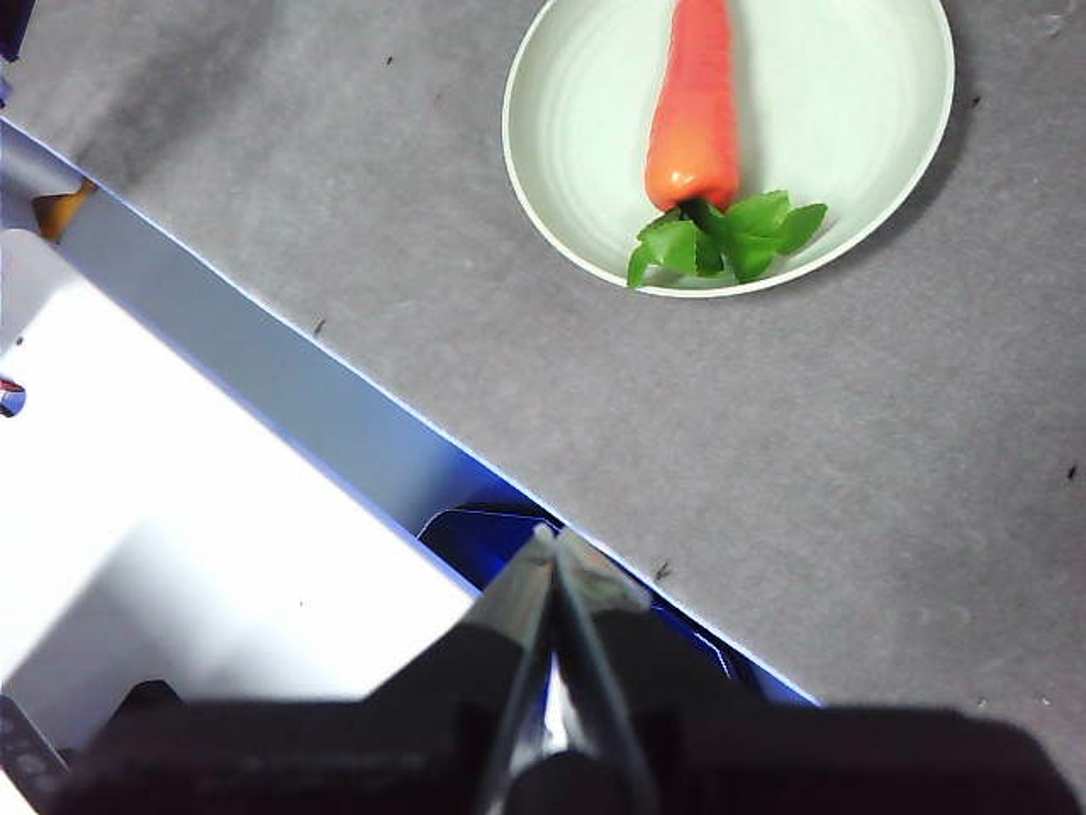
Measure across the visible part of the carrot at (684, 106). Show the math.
True size ≈ 3.3 cm
Edges: (657, 106), (733, 106)
Size in pixels = 733 − 657 = 76 px
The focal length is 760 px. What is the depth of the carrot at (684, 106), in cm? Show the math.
Distance from the camera = focal length × true size ÷ size in pixels = 760 × 3.3 ÷ 76 = 33.0 cm
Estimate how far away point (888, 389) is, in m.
0.319
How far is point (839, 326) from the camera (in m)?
0.331
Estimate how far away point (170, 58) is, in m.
0.476
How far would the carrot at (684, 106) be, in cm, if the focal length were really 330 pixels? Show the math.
Distance from the camera = focal length × true size ÷ size in pixels = 330 × 3.3 ÷ 76 = 14.3 cm
